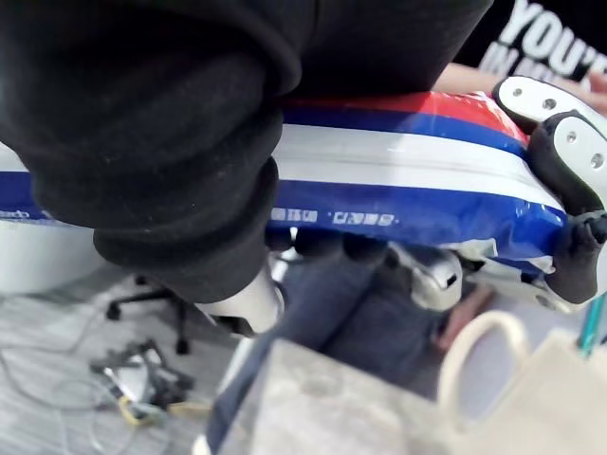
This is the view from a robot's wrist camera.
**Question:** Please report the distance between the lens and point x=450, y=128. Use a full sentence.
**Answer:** The depth at point x=450, y=128 is 0.103 m.

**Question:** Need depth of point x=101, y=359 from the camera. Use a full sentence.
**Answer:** The distance between the camera and point x=101, y=359 comes out to 1.015 m.

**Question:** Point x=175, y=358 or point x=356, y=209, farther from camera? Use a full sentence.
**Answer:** Given point x=175, y=358 and point x=356, y=209, the farther one from the lens is point x=175, y=358.

